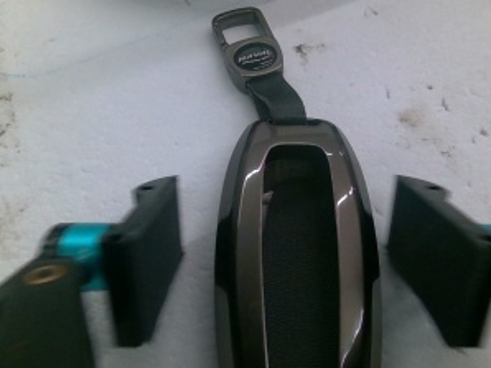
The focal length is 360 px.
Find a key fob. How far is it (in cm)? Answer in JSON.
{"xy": [297, 254], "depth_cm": 8.5}
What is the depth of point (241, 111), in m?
0.131
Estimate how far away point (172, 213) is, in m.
0.086
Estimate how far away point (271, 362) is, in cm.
7.6
